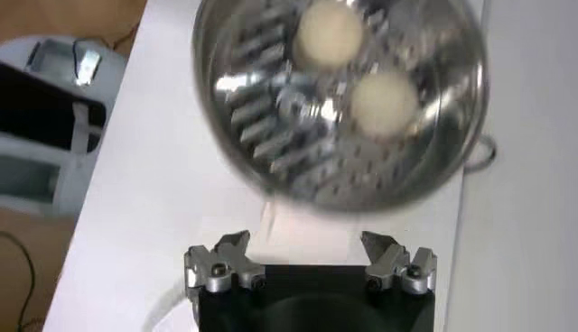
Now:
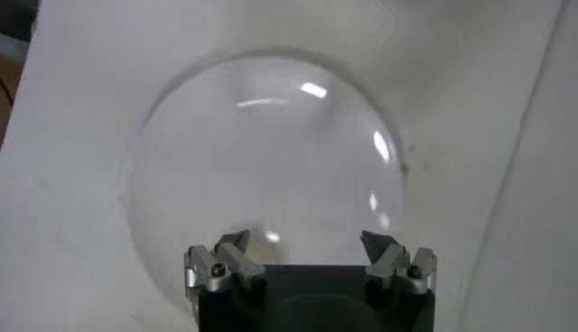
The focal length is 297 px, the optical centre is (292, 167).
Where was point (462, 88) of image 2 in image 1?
hidden
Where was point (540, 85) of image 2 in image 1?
[460, 244]
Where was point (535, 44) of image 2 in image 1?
[449, 212]
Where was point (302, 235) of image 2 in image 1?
out of view
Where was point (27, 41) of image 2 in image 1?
[48, 201]
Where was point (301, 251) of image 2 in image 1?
out of view
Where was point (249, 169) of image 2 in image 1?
out of view
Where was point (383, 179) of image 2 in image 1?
out of view
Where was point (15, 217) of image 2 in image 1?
out of view
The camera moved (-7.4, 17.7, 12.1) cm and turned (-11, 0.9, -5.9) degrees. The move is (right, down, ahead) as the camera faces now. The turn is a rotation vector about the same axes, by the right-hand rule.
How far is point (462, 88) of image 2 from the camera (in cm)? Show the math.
Same point in image 1: hidden, so can't triangulate
Estimated depth ≈ 39.3 cm
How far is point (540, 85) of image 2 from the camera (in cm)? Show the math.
Same point in image 1: (460, 244)
Lens distortion: small
With the camera's turn undone = (460, 244) rotated by (11, -0.9, 5.9) degrees = (443, 201)
Disparity in y = 201 - 85 = 116 px
Pixels from centre = 201 - 167 = 34 px
Depth = (focal length * move down - pixels from centre * move ahead) / disparity = (297 * 17.7 - 34 * 12.1) / 116 = (5256.9 - 411.4) / 116 = 4845.5 / 116 = 41.8 cm
